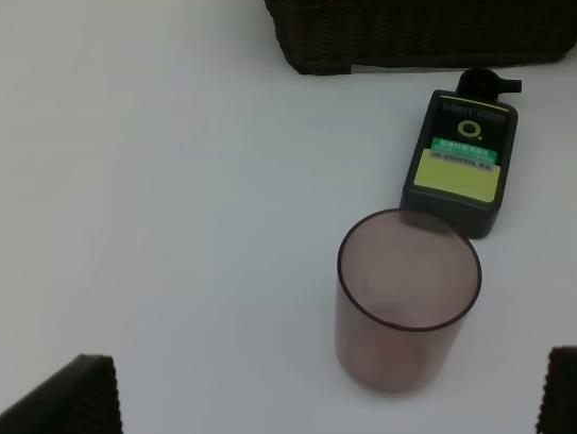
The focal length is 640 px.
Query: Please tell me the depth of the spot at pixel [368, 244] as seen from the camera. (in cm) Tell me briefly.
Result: The spot at pixel [368, 244] has a depth from the camera of 33.5 cm.
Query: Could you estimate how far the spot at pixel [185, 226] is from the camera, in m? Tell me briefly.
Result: Seen from the camera, the spot at pixel [185, 226] lies at a depth of 0.449 m.
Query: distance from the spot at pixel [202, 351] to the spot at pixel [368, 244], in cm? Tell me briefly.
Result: The spot at pixel [202, 351] and the spot at pixel [368, 244] are 13.0 cm apart.
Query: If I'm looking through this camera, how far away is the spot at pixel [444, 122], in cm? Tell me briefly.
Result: In camera coordinates, the spot at pixel [444, 122] has a depth of 45.1 cm.
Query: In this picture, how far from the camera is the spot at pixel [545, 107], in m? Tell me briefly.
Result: The range from the camera to the spot at pixel [545, 107] is 0.512 m.
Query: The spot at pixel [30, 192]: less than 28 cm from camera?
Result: No
